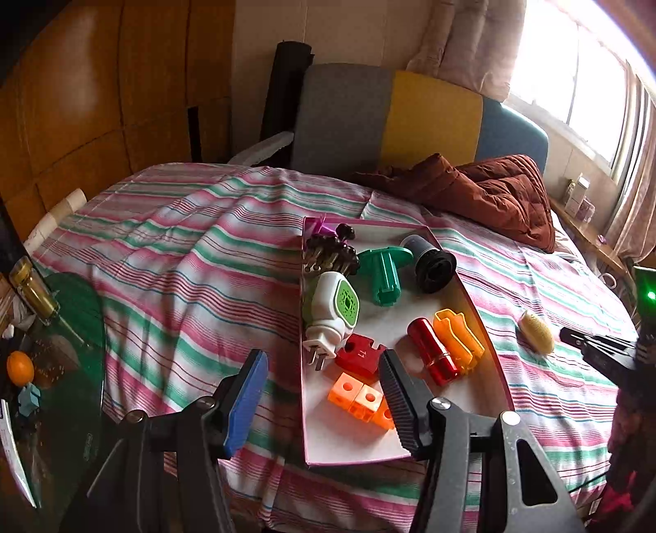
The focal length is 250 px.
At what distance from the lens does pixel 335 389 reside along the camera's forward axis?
184 mm

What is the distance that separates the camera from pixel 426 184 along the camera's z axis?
43.2 centimetres

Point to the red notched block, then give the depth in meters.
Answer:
(360,359), 0.211 meters

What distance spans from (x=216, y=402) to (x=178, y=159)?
47.48 inches

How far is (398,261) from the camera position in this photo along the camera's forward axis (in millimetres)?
286

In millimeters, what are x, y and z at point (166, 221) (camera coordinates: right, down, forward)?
(-279, -116, 378)

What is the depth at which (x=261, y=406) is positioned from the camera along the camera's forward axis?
0.602ft

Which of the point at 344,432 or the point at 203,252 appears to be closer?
the point at 344,432

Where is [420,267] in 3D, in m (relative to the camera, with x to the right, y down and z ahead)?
(0.113, -0.022, 0.278)

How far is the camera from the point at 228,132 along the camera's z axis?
117.3cm

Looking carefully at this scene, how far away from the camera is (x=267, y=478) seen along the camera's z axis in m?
0.15

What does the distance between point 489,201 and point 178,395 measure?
597mm

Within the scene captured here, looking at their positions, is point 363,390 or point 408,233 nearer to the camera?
point 363,390

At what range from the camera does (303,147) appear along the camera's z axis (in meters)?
0.96

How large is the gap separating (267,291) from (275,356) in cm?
8.8

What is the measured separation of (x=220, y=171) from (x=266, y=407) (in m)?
0.56

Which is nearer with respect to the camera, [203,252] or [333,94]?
[203,252]

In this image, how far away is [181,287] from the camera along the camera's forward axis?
0.869ft
